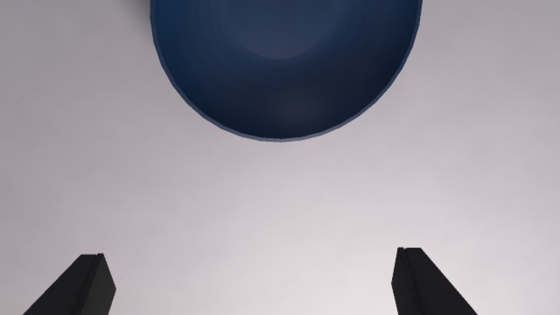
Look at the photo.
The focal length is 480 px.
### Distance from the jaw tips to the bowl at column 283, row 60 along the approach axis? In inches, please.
It's 10.0 in.

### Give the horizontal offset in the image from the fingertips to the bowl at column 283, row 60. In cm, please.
1.2 cm to the right.

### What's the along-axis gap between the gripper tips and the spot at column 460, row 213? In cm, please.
About 27.1 cm along the axis.

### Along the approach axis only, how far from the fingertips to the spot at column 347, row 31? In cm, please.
26.3 cm or so.

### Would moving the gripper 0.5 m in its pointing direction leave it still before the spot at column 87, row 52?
nope

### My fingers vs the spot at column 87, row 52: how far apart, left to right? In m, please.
Estimate: 0.130 m to the left.

